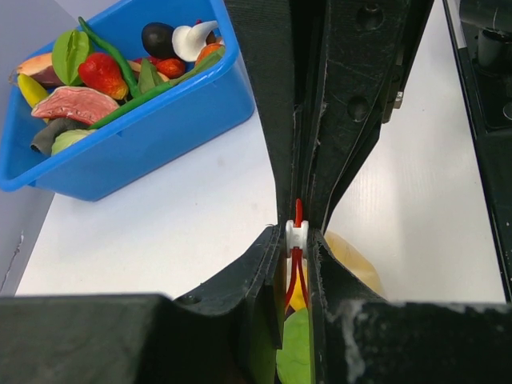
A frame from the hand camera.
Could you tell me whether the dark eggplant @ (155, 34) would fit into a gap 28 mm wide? no
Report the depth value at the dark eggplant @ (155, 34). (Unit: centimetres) 59.8 cm
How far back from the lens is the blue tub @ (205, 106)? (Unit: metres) 0.476 m
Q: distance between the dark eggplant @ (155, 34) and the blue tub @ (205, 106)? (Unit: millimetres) 234 mm
